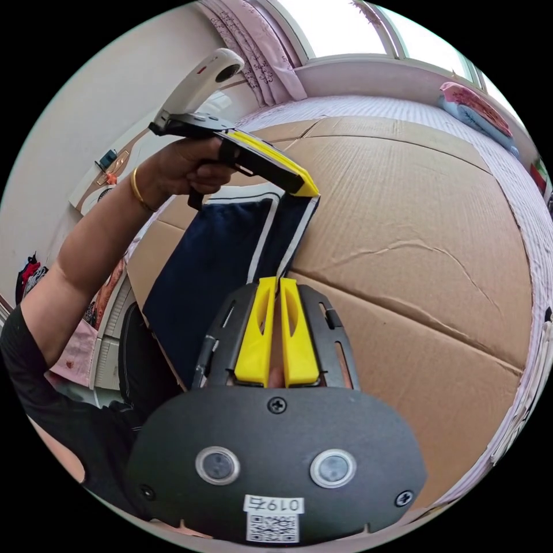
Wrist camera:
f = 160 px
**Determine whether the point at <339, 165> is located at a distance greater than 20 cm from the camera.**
yep

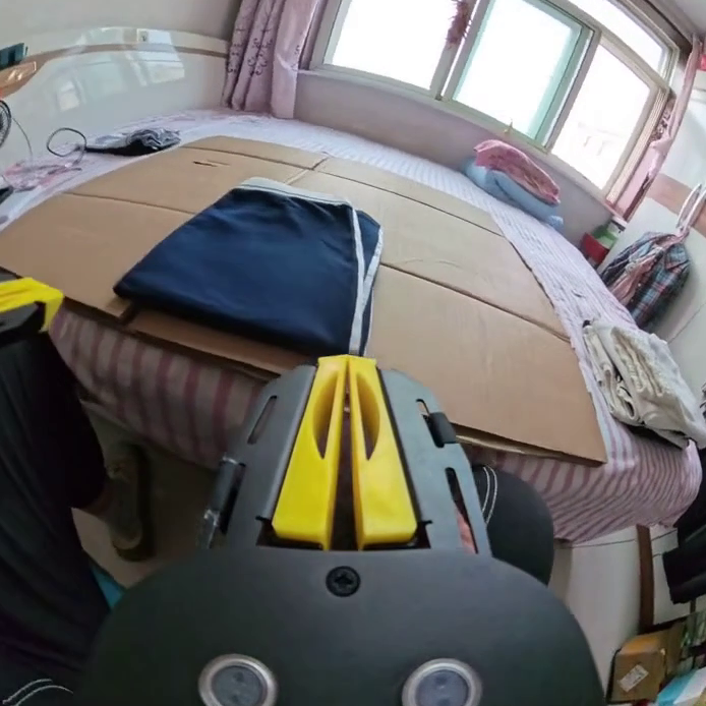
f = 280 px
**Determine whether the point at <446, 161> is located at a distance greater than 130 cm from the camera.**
yep

